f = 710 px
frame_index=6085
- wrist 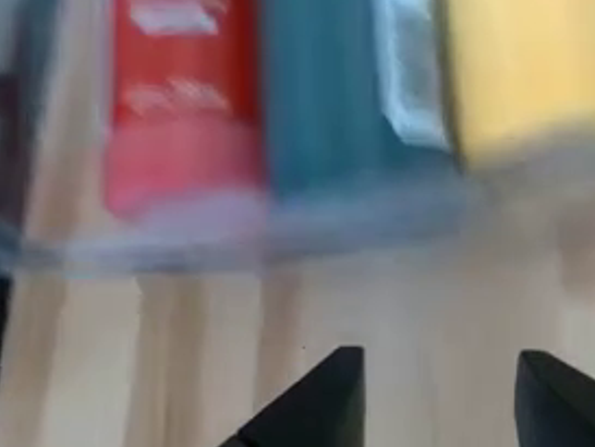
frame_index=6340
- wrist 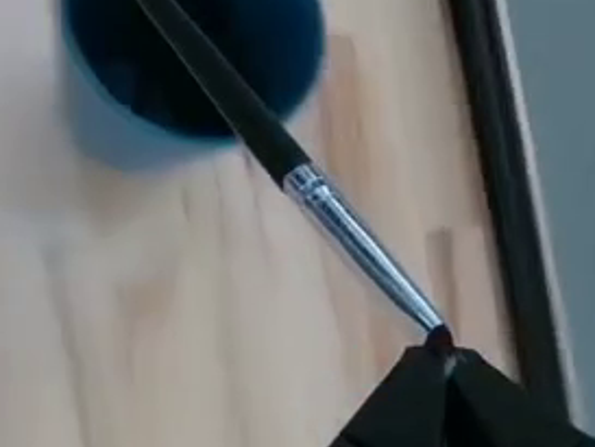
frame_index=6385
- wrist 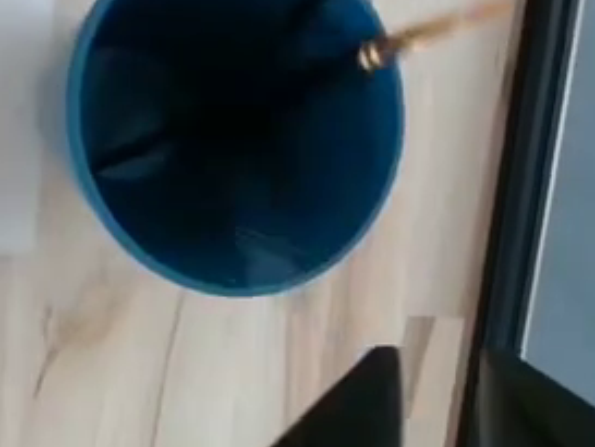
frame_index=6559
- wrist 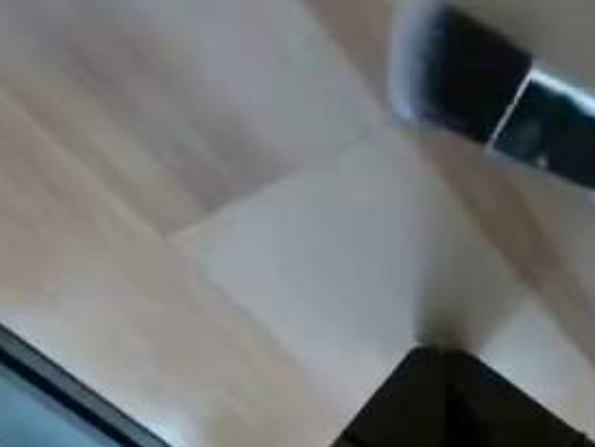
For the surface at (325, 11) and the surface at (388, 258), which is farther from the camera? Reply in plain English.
Of the surface at (325, 11) and the surface at (388, 258), the more distant from the viewpoint is the surface at (388, 258).
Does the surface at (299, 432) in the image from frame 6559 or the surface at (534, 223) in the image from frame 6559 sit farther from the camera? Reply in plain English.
Given the surface at (299, 432) in the image from frame 6559 and the surface at (534, 223) in the image from frame 6559, the farther one from the lens is the surface at (299, 432) in the image from frame 6559.
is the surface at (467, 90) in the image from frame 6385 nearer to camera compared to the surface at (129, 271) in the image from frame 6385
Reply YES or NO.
NO
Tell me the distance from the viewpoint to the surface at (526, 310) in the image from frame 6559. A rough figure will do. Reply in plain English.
The surface at (526, 310) in the image from frame 6559 is at a depth of 9 cm.
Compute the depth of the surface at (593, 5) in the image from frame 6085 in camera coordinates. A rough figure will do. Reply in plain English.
From where the picture was taken, the surface at (593, 5) in the image from frame 6085 is about 15 cm away.
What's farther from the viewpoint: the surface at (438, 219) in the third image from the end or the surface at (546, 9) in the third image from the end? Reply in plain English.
Comparing the surface at (546, 9) in the third image from the end and the surface at (438, 219) in the third image from the end, the more distant object is the surface at (546, 9) in the third image from the end.
